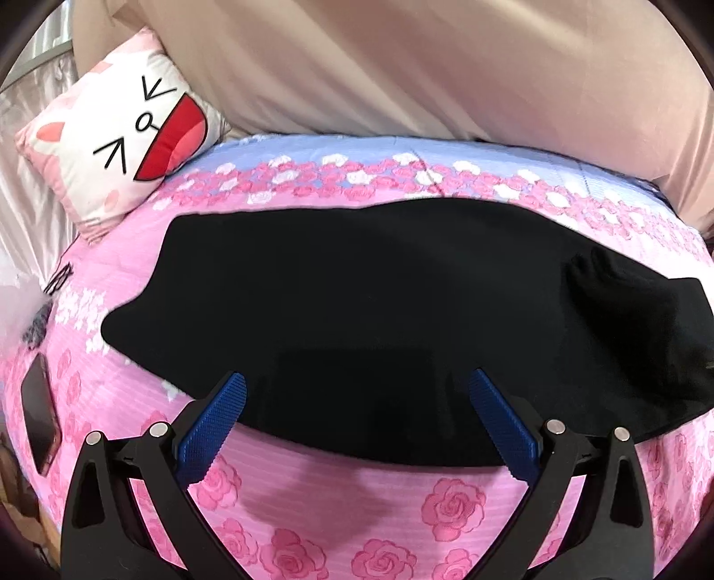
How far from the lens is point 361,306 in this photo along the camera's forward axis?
18.1 cm

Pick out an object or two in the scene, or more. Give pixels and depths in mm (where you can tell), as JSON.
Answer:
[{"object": "black pants", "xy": [357, 303], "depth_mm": 182}, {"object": "pink rose-print bedsheet", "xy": [454, 504], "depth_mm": 120}, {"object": "cat-face pillow", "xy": [120, 129]}]

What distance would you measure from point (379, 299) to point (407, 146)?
0.339m

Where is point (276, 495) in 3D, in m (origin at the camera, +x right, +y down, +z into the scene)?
(-0.047, 0.122, 0.126)

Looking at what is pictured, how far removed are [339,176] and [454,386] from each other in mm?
309

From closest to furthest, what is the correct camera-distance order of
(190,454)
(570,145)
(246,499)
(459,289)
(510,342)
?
(190,454) → (246,499) → (510,342) → (459,289) → (570,145)

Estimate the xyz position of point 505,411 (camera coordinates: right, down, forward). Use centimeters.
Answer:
(5.2, 4.2, 7.9)

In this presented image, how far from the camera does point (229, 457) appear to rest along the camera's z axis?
0.465ft

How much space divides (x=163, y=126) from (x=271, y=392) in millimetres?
497

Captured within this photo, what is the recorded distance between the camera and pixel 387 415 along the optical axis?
0.142m

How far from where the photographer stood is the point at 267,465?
0.139m

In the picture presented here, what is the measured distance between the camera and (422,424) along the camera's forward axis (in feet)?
0.453

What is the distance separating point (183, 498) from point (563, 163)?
24.37 inches

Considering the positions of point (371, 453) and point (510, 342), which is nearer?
point (371, 453)

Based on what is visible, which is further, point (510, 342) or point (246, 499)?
point (510, 342)

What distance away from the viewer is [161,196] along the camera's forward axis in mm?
382

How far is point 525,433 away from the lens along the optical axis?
64 mm

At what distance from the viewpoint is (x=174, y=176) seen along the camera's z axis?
1.406 feet
